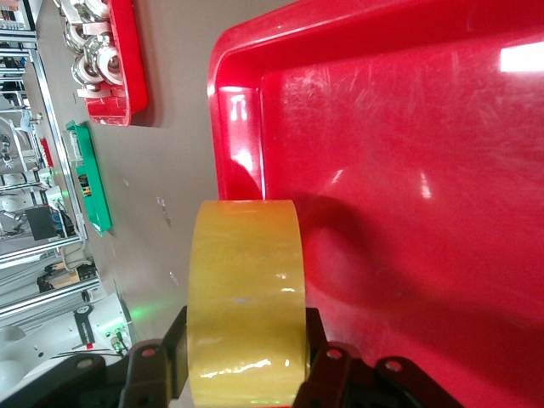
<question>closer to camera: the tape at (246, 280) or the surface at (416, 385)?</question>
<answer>The surface at (416, 385).</answer>
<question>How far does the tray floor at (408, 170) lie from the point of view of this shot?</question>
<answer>15.3cm.</answer>
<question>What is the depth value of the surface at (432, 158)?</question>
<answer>14.3cm.</answer>
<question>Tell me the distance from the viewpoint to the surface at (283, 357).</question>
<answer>12.3cm.</answer>
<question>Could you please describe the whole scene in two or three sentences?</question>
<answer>A dark gripper is at the bottom of the view, with a shiny yellow roll-like object at its fingers and a large, empty-looking red tray beside it. On the grey-brown surface beyond are a smaller red tray holding shiny metallic objects and a narrow green container. Metal framing and white robotic equipment can be seen along the left side.</answer>
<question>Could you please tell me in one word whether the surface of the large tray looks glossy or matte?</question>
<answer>Glossy</answer>
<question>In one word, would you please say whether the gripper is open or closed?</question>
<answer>Open</answer>
